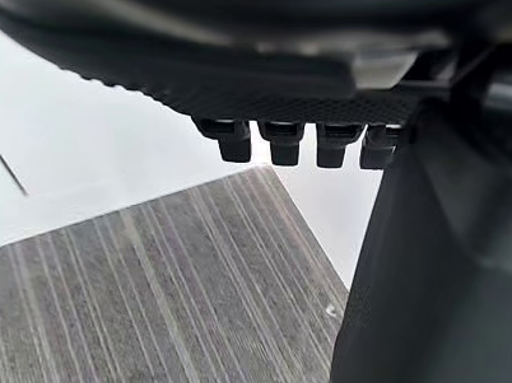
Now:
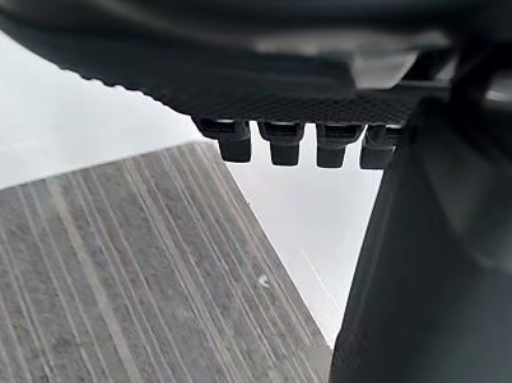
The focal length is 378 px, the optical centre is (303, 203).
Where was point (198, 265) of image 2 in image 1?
[264, 294]
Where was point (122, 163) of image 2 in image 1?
[189, 192]
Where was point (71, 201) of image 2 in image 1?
[143, 231]
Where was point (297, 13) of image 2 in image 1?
on the gripper
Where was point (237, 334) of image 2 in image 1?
[306, 367]
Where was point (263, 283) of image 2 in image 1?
[329, 312]
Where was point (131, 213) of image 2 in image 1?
[199, 242]
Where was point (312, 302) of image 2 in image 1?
hidden
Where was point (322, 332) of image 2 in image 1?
hidden
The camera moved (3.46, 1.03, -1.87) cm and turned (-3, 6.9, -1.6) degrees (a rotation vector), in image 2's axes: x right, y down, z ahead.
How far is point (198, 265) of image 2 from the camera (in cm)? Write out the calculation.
Match in image 1: (264, 294)
Lens distortion: small
Without the rotation = (264, 294) rotated by (3, -6.9, 1.6) degrees = (216, 273)
Parallax in x = 216 - 198 = 18 px
Pixels from centre = 216 - 303 = -87 px
Depth = (focal length · move right - pixels from centre · move ahead) / parallax = (378 · 3.46 - (-87) · (-1.87)) / 18 = (1307.88 - 162.69) / 18 = 1145.19 / 18 = 63.6 cm
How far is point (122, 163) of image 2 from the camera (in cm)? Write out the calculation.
Match in image 1: (189, 192)
Lens distortion: small
Without the rotation = (189, 192) rotated by (3, -6.9, 1.6) degrees = (137, 167)
Parallax in x = 137 - 122 = 15 px
Pixels from centre = 137 - 303 = -166 px
Depth = (focal length · move right - pixels from centre · move ahead) / parallax = (378 · 3.46 - (-166) · (-1.87)) / 15 = (1307.88 - 310.42) / 15 = 997.46 / 15 = 66.5 cm
